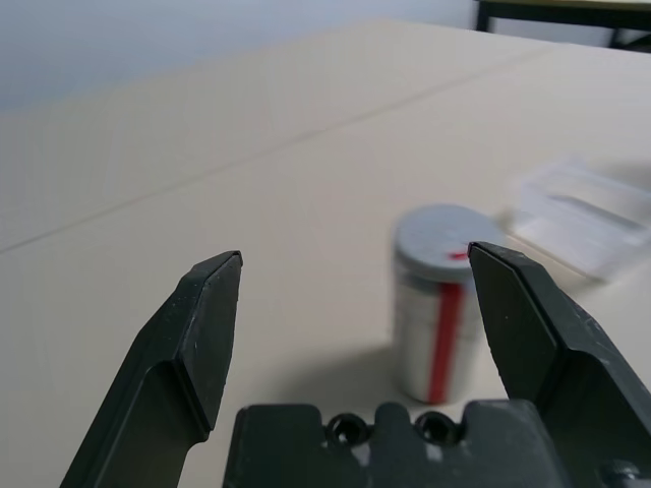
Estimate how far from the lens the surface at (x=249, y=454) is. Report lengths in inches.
2.3 inches

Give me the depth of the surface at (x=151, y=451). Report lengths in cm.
7.5 centimeters

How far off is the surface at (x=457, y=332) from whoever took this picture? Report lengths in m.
0.199 meters

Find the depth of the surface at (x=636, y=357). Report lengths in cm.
25.9 centimeters

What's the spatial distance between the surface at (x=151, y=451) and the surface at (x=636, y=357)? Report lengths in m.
0.300 meters

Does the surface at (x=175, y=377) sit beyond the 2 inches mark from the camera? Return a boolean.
true

